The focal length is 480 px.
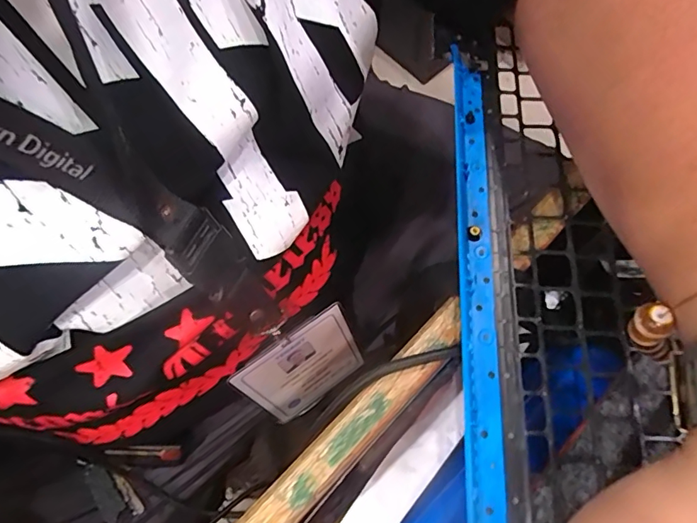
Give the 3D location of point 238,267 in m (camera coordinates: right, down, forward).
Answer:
(-0.063, 0.003, 0.281)

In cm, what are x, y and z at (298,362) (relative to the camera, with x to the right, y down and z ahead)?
(-3.9, 8.0, 38.7)

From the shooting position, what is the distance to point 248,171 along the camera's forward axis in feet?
0.956

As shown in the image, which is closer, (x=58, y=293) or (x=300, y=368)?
(x=58, y=293)

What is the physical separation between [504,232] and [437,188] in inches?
8.37

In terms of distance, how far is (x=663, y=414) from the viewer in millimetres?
202

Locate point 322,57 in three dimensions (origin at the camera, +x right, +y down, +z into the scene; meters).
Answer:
(-0.014, -0.109, 0.261)

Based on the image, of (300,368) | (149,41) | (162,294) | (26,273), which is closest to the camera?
(149,41)

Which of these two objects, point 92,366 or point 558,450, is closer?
point 558,450

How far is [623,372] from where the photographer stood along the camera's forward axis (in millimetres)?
210

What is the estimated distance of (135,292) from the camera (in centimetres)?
27.7

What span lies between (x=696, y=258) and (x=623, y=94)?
6.2 centimetres

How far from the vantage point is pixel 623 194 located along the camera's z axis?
0.488ft

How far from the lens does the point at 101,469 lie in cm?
36.3

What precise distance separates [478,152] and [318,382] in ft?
0.857

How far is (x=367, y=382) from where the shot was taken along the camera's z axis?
0.219 meters

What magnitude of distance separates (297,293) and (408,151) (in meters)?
0.185

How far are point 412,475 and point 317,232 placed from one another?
0.543 feet

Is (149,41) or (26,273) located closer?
(149,41)

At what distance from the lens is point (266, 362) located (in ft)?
1.165

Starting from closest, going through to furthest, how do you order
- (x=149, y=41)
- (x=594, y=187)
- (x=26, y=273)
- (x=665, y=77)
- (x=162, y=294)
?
1. (x=665, y=77)
2. (x=594, y=187)
3. (x=149, y=41)
4. (x=26, y=273)
5. (x=162, y=294)

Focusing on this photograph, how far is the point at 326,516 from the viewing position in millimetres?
360

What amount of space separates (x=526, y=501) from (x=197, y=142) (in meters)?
0.218
